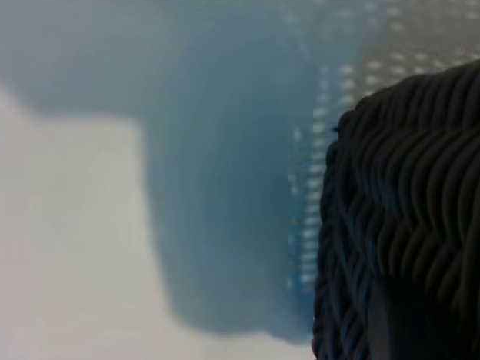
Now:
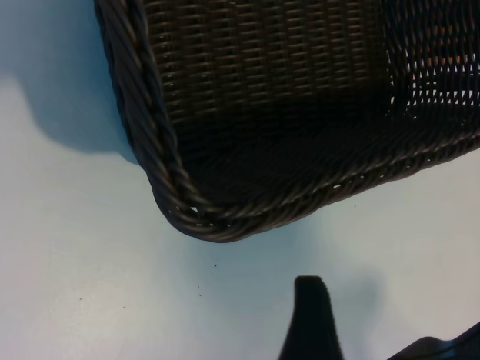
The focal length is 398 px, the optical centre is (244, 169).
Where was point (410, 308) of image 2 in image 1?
out of view
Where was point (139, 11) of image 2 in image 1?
moved
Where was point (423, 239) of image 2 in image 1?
out of view
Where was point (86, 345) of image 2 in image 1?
out of view
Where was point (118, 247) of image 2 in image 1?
out of view
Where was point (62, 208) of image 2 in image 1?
out of view
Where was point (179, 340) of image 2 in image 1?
out of view
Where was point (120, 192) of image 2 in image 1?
out of view
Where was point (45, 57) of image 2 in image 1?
out of view
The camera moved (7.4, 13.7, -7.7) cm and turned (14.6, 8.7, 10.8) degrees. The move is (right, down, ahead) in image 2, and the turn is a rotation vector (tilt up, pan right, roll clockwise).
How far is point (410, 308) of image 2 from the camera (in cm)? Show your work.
Same point in image 1: out of view, so can't triangulate
Depth by eye ≈ 28.3 cm
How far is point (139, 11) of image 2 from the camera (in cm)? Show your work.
Same point in image 1: it moved, so can't triangulate
Depth by eye ≈ 11.0 cm
